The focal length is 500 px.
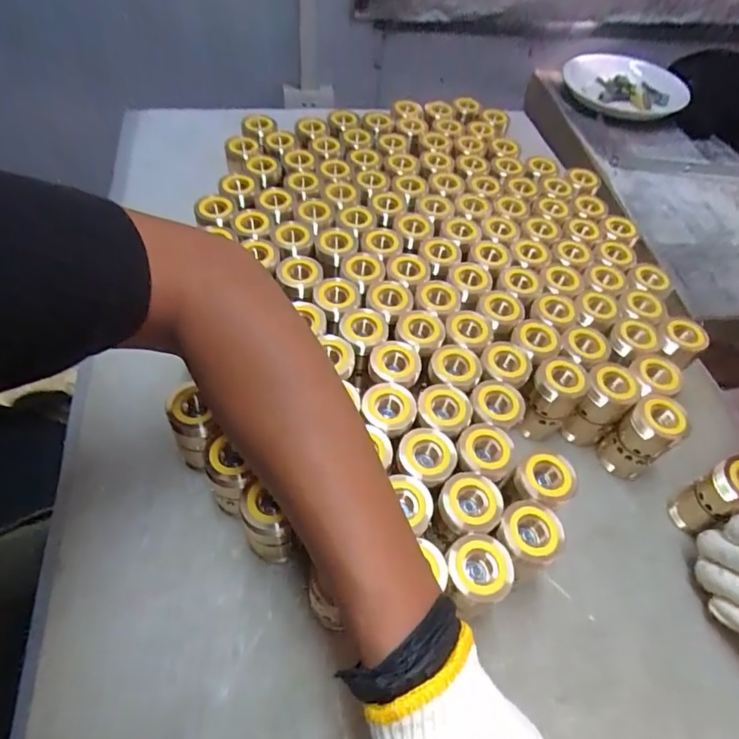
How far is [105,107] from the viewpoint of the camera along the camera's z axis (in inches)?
27.37

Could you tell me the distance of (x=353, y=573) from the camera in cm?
21.4

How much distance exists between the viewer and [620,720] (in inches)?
12.61

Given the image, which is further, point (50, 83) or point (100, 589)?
point (50, 83)

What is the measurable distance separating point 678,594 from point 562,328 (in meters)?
0.22

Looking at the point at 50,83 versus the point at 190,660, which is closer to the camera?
the point at 190,660

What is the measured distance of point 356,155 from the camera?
55.0 centimetres

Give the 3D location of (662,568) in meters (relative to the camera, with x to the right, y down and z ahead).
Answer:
(0.227, 0.154, 0.384)

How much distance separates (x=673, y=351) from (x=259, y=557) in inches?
15.49

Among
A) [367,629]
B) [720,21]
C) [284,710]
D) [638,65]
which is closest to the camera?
[367,629]

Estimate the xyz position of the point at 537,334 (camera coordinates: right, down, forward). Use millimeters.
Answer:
(143, -30, 422)

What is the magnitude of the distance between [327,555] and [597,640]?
0.24 meters

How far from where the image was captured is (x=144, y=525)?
35.9 cm

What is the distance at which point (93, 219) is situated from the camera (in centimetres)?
23.3

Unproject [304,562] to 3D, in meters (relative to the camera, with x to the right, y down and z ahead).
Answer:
(-0.046, 0.137, 0.351)

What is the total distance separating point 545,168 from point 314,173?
0.28m

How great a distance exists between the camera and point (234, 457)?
34.4cm

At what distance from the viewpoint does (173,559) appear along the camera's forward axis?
0.35 metres

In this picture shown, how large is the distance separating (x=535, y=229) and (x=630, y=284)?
108mm

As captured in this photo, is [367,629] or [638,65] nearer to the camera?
[367,629]

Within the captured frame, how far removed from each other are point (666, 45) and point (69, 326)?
131.2 cm

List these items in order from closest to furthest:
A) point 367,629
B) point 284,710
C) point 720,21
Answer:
point 367,629, point 284,710, point 720,21

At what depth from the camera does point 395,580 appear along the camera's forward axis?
0.692 ft
